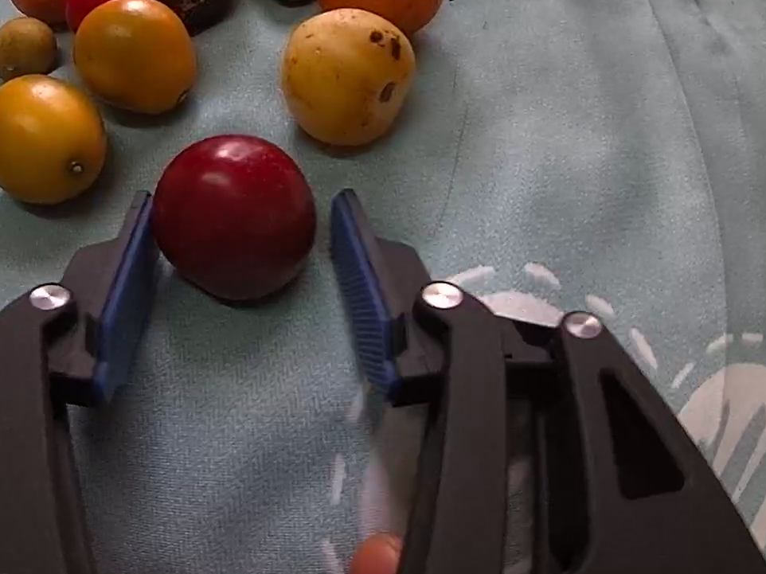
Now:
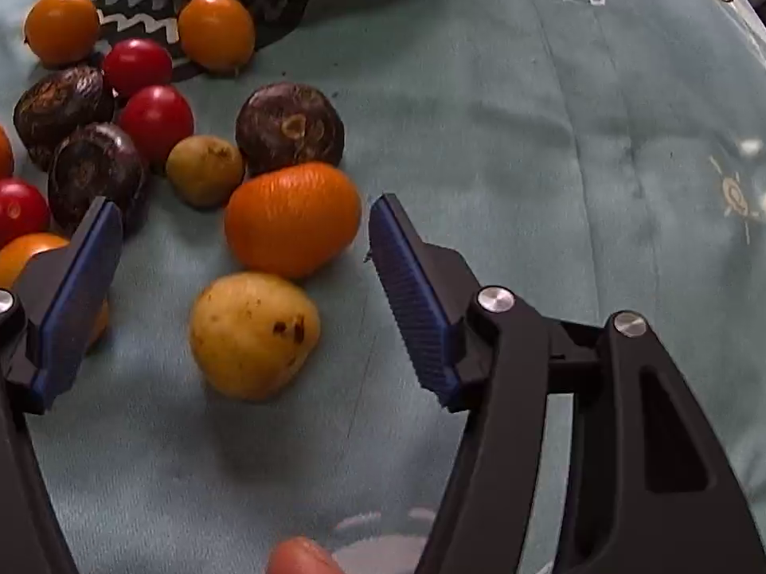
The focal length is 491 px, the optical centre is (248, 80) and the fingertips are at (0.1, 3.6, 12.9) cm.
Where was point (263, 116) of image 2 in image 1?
out of view
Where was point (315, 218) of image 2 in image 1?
out of view
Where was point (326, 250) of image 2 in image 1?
out of view
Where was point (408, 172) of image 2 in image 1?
out of view
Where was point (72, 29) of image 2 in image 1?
out of view
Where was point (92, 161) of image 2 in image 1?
out of view
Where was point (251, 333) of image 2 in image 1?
[347, 42]
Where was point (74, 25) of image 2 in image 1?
out of view
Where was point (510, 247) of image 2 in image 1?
[589, 38]
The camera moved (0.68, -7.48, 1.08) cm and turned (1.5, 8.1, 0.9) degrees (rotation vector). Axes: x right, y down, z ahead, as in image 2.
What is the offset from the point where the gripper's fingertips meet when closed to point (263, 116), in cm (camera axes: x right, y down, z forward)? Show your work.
In image 1: out of view, so can't triangulate
Depth by eye ≈ 18.5 cm
Right of the camera = (x − centre x) × depth ÷ focal length = (263 − 248) × 18.5 ÷ 491 = 0.6 cm
Down from the camera = (y − centre y) × depth ÷ focal length = (116 − 80) × 18.5 ÷ 491 = 1.4 cm
Offset = (right, down, depth) − fingertips = (0.6, 1.4, 18.5) − (0.1, 3.6, 12.9) = (0.5, -2.2, 5.6) cm
If I closed now, would that point be between the fingertips? no
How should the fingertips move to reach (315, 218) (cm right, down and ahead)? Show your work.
In image 1: out of view, so can't triangulate
Depth by eye ≈ 14.0 cm
Right of the camera ≈ 2.0 cm
Down from the camera ≈ 4.1 cm
Offset = (right, down, depth) − fingertips = (2.0, 4.1, 14.0) − (0.1, 3.6, 12.9) = (1.9, 0.5, 1.1) cm
If I closed now, would that point be between the fingertips? maybe
